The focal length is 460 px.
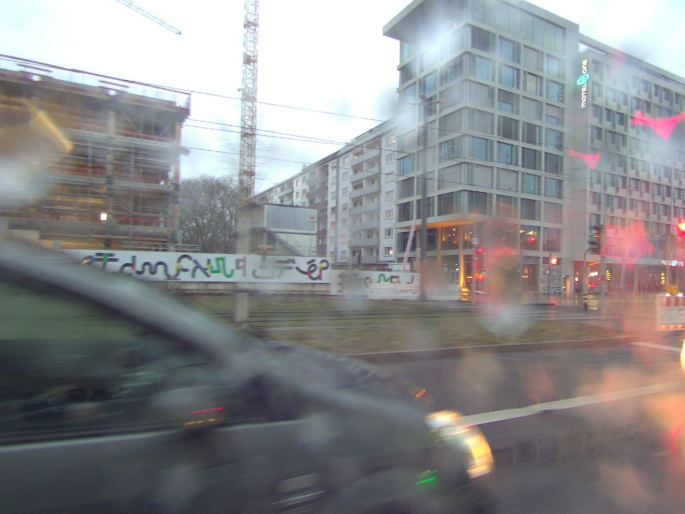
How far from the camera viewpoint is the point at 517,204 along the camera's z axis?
56.7 metres

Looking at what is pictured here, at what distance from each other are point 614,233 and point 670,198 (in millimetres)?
14689

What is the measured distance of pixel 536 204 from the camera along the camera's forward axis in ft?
192

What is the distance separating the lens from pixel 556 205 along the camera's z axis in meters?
60.2

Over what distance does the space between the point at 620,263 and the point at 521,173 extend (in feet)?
63.5

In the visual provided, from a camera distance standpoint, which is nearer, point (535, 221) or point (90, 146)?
point (90, 146)

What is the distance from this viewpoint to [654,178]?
67.4m

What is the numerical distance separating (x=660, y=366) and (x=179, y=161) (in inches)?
1703

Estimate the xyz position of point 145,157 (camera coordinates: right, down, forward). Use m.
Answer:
(-19.56, -9.47, 47.27)

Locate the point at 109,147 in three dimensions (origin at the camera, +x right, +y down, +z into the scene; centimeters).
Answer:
(-1973, -888, 4034)

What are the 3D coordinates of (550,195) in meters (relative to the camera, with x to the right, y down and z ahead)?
(27.14, -7.75, 59.31)

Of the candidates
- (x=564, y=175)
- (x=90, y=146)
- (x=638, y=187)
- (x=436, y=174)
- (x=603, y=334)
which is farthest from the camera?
(x=638, y=187)

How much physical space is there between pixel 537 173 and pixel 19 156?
54887 mm

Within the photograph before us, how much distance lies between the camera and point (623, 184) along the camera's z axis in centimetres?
6362

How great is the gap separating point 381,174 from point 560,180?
2808cm

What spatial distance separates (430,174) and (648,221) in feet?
118

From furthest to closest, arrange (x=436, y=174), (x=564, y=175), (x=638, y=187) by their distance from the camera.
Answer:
(x=638, y=187) → (x=564, y=175) → (x=436, y=174)

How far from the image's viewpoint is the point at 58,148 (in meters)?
44.1

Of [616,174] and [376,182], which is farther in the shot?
[376,182]

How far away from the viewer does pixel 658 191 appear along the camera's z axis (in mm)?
67968

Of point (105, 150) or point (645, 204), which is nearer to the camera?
point (105, 150)

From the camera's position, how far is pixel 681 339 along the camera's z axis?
539 centimetres

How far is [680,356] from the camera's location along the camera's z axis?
5.33 meters
